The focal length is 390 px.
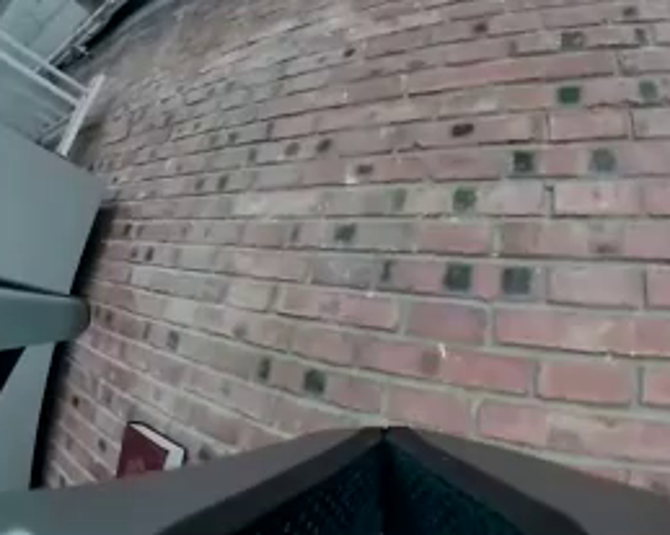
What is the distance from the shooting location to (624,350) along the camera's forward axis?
374mm

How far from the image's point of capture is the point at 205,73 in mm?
1076

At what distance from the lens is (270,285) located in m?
0.684

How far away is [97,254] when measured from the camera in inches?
42.85

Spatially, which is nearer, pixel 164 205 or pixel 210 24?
pixel 164 205

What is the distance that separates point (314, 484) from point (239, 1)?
4.812 feet

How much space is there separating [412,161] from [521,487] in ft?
1.899

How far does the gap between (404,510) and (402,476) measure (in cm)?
1.0

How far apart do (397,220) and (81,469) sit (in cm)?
97.3

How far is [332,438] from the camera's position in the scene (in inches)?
4.07

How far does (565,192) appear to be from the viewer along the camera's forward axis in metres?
0.457

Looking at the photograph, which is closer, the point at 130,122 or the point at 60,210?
the point at 60,210

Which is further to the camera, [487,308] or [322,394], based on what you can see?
[322,394]

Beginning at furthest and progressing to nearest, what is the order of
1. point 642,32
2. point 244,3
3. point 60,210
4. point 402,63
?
1. point 244,3
2. point 60,210
3. point 402,63
4. point 642,32

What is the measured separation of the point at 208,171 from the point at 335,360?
1.853 ft

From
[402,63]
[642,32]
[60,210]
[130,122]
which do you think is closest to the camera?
[642,32]

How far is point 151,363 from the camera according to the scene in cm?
80.5

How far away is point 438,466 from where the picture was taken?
0.084 meters

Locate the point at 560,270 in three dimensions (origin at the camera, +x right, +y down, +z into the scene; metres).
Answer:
(0.279, 0.007, 0.438)

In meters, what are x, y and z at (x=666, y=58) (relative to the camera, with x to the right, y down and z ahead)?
(0.487, -0.310, 0.409)

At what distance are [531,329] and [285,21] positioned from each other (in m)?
0.972

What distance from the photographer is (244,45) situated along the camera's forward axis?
1.015 meters

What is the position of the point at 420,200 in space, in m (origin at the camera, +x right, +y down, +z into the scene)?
(0.128, -0.102, 0.573)
